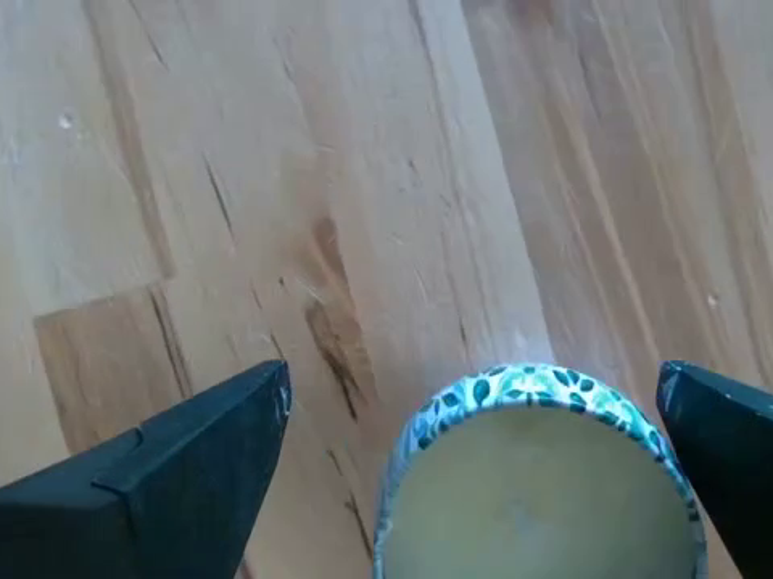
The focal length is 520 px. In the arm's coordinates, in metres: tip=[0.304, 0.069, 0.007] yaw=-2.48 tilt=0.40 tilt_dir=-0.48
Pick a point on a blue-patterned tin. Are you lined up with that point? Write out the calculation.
Blue-patterned tin: at (537, 473)
Where the gripper would land: (486, 379)
Gap right in the image: about 0.011 m
Gap up in the image: about -0.017 m
Image right, in the arm's axes = (cos(yaw), sin(yaw)) = (cos(-2.48), sin(-2.48)) = (-0.789, -0.614)
Image up, in the arm's axes = (-sin(yaw), cos(yaw)) = (0.614, -0.789)
Move = gap right * image right + gap up * image up = 0.011 * (-0.789, -0.614) + (-0.017) * (0.614, -0.789) = (-0.019, 0.007) m
Goal = tip + move = (0.304, 0.069) + (-0.019, 0.007) = (0.285, 0.076) m
Length of the move = sqrt((-0.019)^2 + 0.007^2) = 0.02025 m
Lined up (within 0.02 m)? 0.02025 >= 0.02, so no
